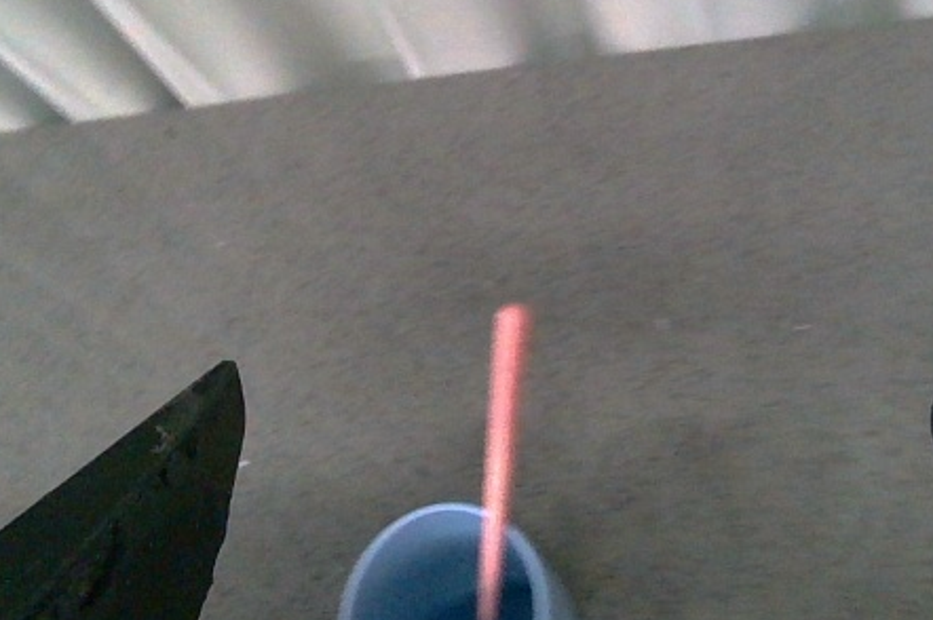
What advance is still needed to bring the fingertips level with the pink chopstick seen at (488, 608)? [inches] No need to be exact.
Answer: 5 inches
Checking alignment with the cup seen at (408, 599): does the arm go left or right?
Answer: left
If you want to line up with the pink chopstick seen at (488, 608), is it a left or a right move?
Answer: left
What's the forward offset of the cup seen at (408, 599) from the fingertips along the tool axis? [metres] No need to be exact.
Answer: 0.13 metres
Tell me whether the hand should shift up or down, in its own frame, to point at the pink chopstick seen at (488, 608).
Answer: down
